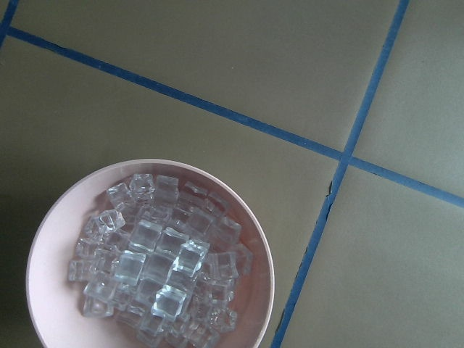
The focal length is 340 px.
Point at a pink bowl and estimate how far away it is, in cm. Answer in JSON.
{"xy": [54, 297], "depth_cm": 30.1}
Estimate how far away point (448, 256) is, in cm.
36.8
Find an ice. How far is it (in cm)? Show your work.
Position in the image: (129, 267)
Endpoints: (124, 283), (134, 252)
Apparent span = sqrt((134 - 124)**2 + (283 - 252)**2) = 33 px
Physical span ~ 3.1 cm
Distance from the camera = focal length * physical span / apparent span = 340 * 3.1 / 33 = 31.9 cm
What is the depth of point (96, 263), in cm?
32.0
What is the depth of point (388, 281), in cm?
36.8
